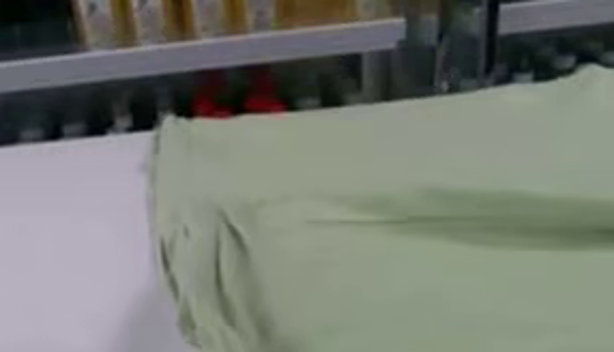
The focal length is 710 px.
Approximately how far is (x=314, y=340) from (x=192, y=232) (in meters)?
0.075

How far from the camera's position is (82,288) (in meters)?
0.286

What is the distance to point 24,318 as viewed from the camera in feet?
0.877

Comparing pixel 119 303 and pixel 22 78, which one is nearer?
pixel 119 303

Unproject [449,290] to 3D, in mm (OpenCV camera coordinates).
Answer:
(53, 44, 280)

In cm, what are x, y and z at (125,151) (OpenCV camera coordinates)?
(-10.8, -1.5, 41.2)

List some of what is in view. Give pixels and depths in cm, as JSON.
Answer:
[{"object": "green cloth", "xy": [546, 243], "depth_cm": 31.0}]

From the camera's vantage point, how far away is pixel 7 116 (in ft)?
3.710

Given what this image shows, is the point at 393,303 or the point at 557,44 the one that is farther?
the point at 557,44

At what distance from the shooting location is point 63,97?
3.870 ft

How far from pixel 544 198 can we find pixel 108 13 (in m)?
0.738

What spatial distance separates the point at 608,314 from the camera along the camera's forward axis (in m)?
0.267

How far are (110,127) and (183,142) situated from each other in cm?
79.5

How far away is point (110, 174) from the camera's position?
385 mm

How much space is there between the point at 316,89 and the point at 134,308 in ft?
3.135

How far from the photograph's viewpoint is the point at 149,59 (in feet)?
3.068

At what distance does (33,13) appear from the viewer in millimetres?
915

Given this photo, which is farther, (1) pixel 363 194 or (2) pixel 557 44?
(2) pixel 557 44
